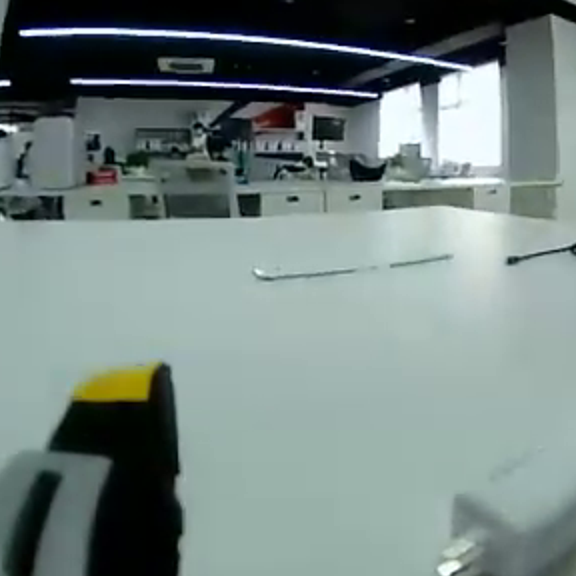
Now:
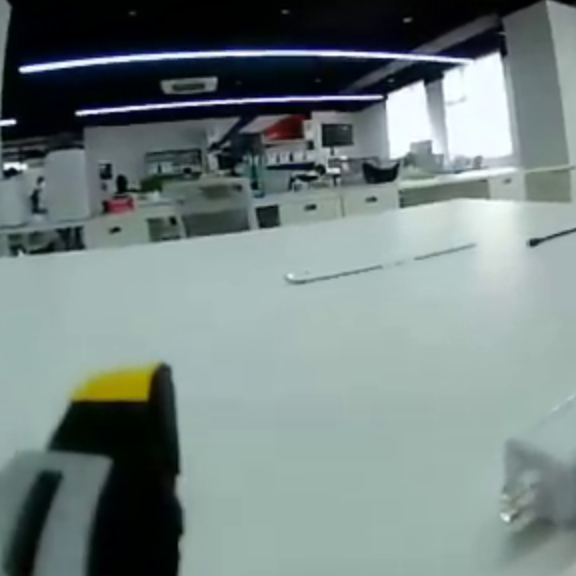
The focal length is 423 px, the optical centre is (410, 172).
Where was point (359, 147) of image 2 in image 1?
[348, 142]
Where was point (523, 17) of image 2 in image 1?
[525, 29]
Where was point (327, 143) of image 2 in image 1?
[317, 135]
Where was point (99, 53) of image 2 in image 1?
[98, 23]
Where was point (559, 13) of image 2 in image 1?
[562, 28]
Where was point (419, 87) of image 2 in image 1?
[414, 88]
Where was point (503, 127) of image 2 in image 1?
[494, 136]
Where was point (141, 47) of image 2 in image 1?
[141, 22]
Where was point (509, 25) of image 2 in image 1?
[511, 35]
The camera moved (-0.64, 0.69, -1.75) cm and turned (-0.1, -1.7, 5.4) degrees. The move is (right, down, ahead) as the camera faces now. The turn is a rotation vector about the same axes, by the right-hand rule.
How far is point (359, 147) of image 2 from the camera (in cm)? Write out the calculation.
Match in image 1: (348, 142)
Lens distortion: small
Without the rotation = (348, 142) rotated by (0.1, 1.7, -5.4) degrees = (358, 147)
Disparity in x = 358 - 359 = -1 px, too small to triangulate
Depth by eye: about 633.5 cm
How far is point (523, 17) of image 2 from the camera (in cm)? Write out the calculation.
Match in image 1: (525, 29)
Lens distortion: too large to triangulate
Depth by eye: about 463.6 cm
